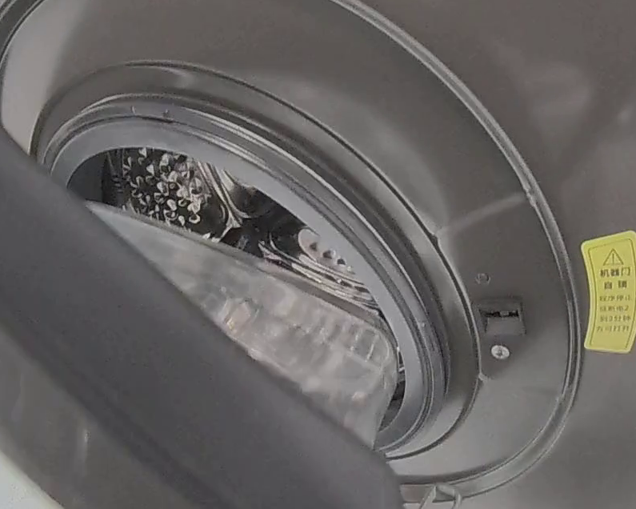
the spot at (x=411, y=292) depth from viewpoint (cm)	15.5
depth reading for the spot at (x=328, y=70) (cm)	11.4
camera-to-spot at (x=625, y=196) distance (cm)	9.3
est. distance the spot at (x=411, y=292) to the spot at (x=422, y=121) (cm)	6.7
